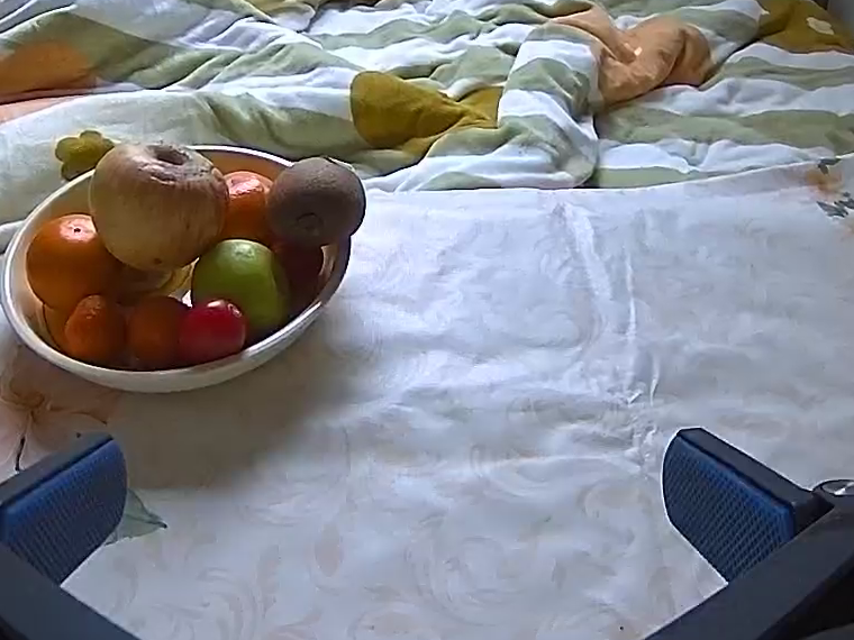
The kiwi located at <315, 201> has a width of 0.049 metres.
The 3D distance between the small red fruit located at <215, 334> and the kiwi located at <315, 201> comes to 0.087 metres.
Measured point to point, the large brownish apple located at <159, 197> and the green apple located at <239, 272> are 0.054 metres apart.
